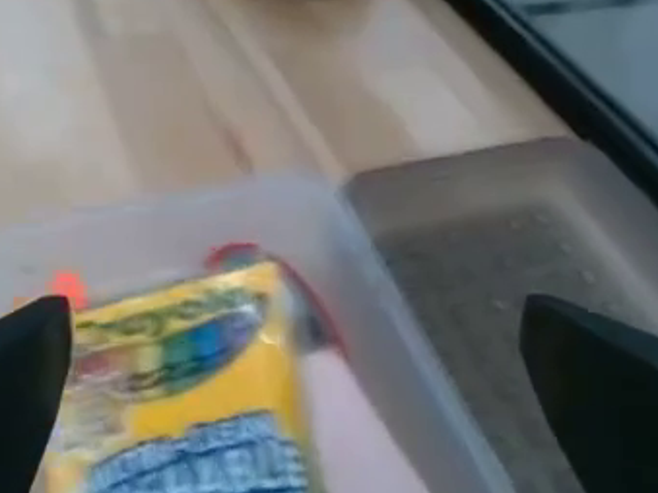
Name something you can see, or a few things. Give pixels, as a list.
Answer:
- crayon box [189, 422]

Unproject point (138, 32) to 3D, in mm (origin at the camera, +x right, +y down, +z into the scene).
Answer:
(-104, -117, 328)

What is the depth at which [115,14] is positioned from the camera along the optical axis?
332 millimetres

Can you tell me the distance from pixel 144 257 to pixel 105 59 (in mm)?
129

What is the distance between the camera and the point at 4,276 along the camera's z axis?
21.7cm

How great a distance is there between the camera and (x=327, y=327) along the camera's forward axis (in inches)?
9.46

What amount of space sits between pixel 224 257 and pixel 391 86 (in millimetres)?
165

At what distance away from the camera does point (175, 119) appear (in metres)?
0.295

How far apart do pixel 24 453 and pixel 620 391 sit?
8.4 centimetres

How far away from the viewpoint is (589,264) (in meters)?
0.307

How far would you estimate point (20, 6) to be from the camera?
0.314 meters

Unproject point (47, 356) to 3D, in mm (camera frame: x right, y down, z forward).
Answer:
(-43, 17, 93)

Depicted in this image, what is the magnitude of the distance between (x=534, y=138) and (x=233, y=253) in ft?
0.594

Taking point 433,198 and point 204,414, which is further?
point 433,198

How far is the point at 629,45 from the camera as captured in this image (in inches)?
74.58

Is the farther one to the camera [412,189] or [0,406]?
[412,189]

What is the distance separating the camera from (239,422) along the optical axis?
0.519ft

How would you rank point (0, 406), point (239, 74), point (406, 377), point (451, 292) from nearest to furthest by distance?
point (0, 406)
point (406, 377)
point (451, 292)
point (239, 74)
